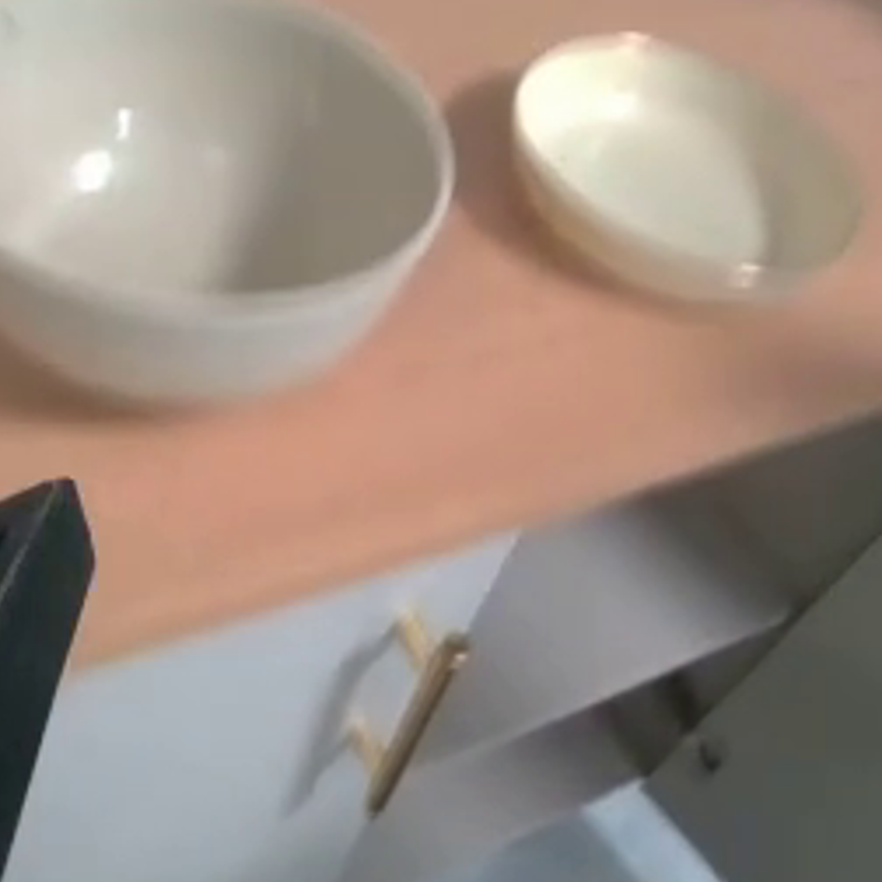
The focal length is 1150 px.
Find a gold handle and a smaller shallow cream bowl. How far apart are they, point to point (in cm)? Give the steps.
Gold handle: at (439, 656), depth: about 45.7 cm
Smaller shallow cream bowl: at (687, 180), depth: about 47.0 cm
Offset across the image: about 22.0 cm
Depth offset = 47.0 - 45.7 = 1.3 cm
Distance = sqrt(offset across the image^2 + depth offset^2) = sqrt(22.0^2 + 1.3^2) = 22.0 cm
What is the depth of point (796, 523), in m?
0.821
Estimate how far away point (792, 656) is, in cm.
86.9
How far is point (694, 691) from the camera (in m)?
0.975
